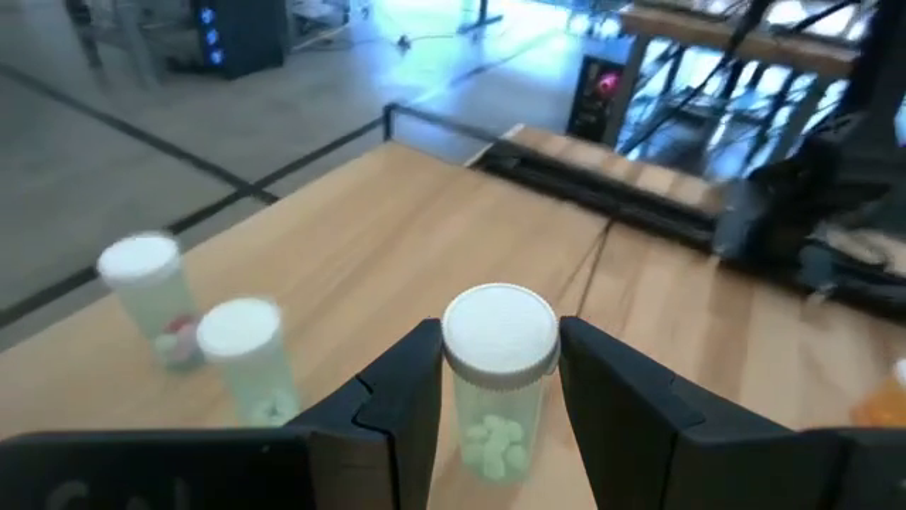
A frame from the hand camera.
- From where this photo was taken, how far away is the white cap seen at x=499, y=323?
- 9.8 cm
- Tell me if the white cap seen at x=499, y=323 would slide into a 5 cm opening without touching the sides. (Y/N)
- Y
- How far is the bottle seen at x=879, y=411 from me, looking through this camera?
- 36.7 cm
